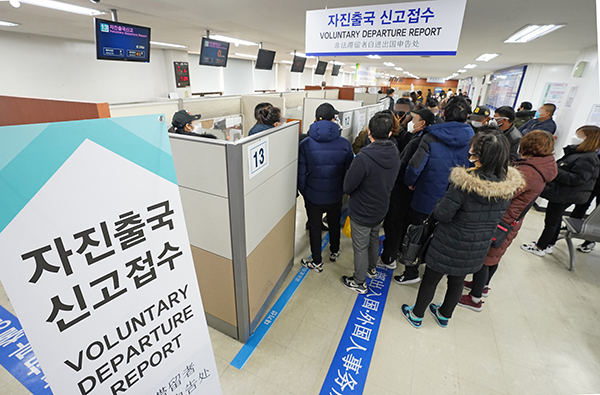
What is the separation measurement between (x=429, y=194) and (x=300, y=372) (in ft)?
5.87

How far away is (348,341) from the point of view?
2.17 m

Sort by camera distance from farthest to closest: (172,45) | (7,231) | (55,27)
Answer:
(172,45), (55,27), (7,231)

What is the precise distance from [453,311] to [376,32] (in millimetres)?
2696

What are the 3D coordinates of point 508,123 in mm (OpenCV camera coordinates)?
(2682, -952, 3514)

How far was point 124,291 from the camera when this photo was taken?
768 mm

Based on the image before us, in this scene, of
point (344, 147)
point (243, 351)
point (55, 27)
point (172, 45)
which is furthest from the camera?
point (172, 45)

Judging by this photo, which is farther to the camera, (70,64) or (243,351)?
(70,64)

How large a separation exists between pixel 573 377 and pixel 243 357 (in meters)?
2.39

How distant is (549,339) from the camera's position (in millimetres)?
2262

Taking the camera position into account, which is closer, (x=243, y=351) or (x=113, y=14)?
(x=243, y=351)

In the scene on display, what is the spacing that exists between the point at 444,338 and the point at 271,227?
1.68 metres

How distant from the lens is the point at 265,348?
209 cm

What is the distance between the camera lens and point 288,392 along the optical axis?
5.93ft

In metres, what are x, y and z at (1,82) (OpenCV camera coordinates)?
(-6.12, -2.36, 5.60)

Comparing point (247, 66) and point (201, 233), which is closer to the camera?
point (201, 233)

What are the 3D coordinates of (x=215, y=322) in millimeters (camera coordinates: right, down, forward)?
(-681, 1007, 2201)

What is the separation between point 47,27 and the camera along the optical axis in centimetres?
518

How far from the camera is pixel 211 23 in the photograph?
4.84 m

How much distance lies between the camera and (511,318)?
246 centimetres

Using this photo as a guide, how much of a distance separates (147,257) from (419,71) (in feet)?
59.4

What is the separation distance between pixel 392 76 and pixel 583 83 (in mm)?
22599

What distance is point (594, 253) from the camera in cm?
349
